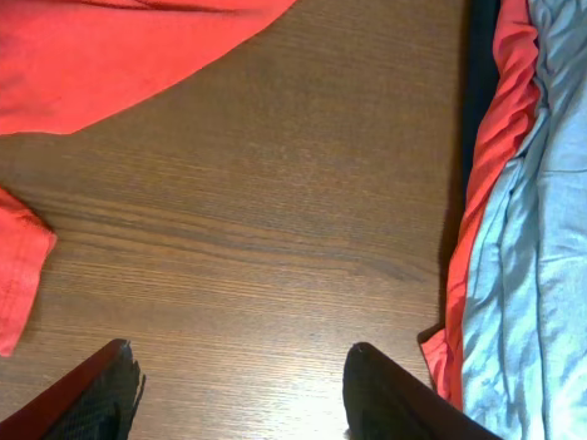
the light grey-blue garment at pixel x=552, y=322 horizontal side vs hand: right
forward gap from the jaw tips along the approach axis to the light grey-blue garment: 7 inches
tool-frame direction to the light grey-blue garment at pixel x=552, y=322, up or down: down
